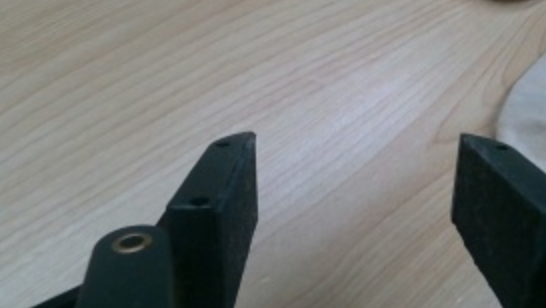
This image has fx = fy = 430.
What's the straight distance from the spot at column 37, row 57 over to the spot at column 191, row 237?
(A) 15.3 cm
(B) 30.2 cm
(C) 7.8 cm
A
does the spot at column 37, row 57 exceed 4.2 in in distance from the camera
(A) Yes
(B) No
A
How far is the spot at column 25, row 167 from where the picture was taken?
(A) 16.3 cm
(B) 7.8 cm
A
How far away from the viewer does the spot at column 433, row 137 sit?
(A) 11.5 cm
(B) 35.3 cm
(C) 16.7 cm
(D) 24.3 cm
C
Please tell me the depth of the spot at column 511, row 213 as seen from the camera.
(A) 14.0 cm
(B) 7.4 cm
B
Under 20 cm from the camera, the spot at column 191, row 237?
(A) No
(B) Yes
B
